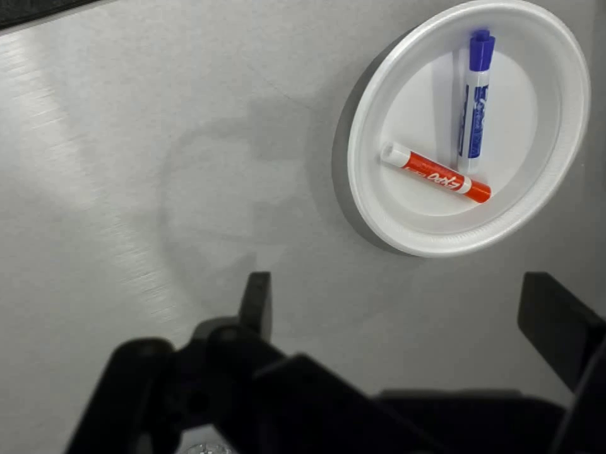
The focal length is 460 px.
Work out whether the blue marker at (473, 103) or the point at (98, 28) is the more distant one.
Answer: The blue marker at (473, 103)
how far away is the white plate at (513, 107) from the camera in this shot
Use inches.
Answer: Approx. 16.4 inches
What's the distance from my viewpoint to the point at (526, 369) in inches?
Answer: Approx. 23.7 inches
